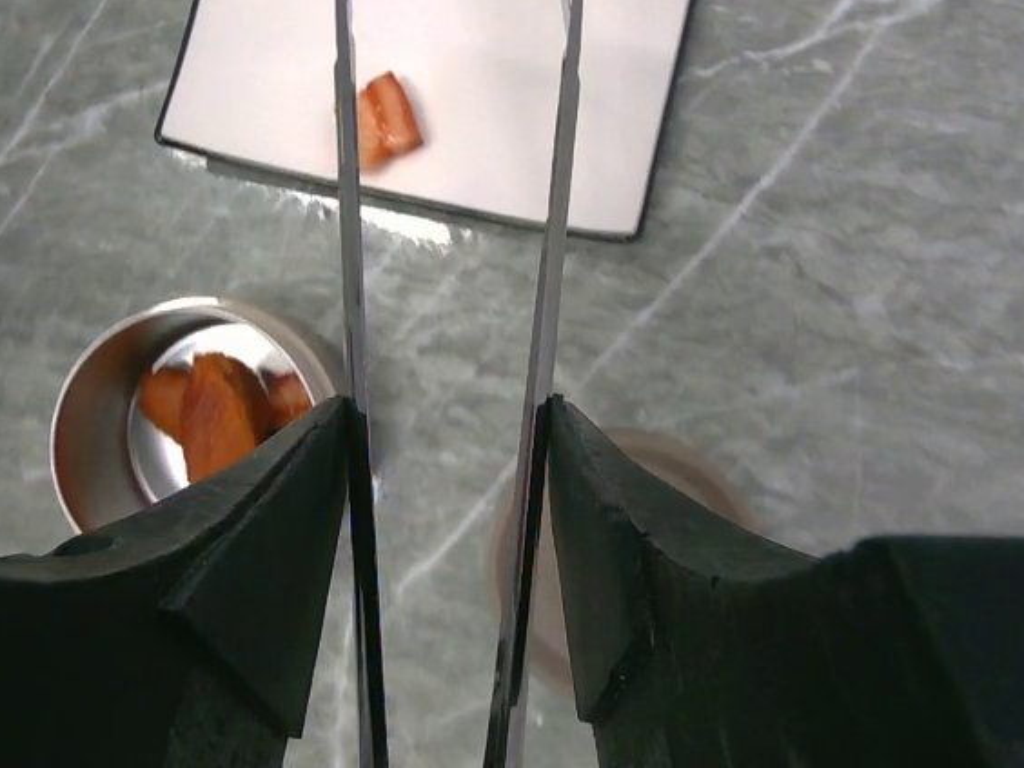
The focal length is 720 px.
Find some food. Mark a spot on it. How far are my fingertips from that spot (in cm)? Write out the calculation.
Where the fingertips would meet: at (445, 417), depth ≈ 14.9 cm
Food: at (387, 124), depth ≈ 30.1 cm
Ahead = object depth − fingertip depth = 30.1 − 14.9 = 15.2 cm
Right of the fingertips ≈ -3.0 cm
Down from the fingertips ≈ -10.4 cm
Distance = √(ahead² + right² + down²) = √(15.2² + (-3.0)² + (-10.4)²) = 18.7 cm
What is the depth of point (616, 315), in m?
0.31
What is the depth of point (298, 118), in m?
0.31
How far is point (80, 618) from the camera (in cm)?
5.1
